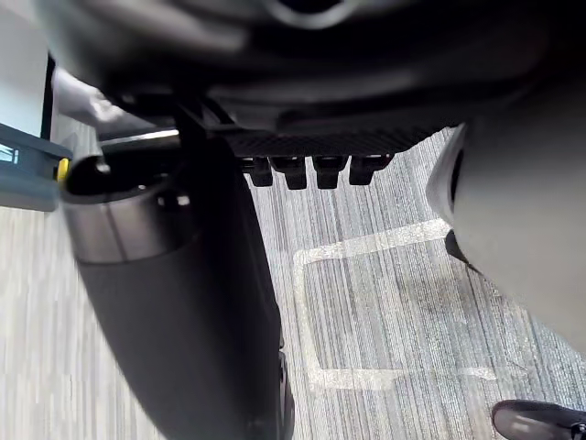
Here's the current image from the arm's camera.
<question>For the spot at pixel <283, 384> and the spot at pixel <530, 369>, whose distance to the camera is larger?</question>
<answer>The spot at pixel <530, 369></answer>
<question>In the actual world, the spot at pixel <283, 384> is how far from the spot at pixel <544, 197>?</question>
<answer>Approx. 0.105 m</answer>
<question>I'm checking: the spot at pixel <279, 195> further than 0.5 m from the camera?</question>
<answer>Yes</answer>
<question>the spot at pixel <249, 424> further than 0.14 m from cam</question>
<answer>No</answer>
